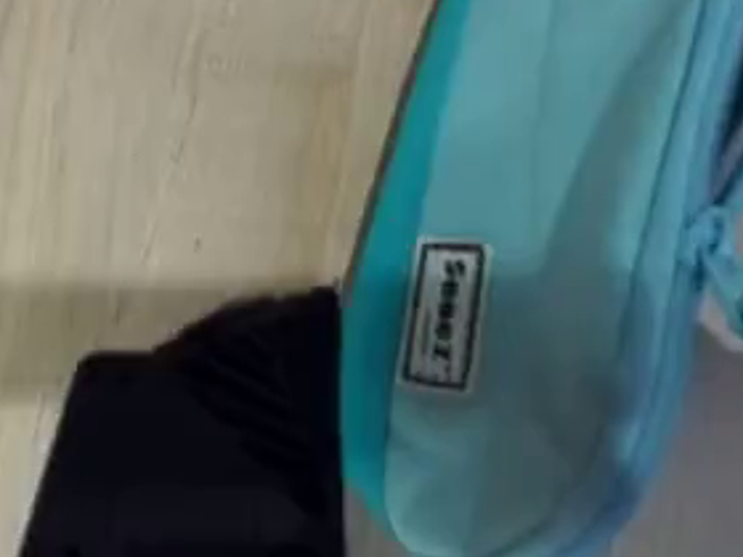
Query: What's the real length of the small label located at (449, 269), longest dimension?
Result: About 33 mm.
Query: The small label located at (449, 269) — depth?
Result: About 217 mm.
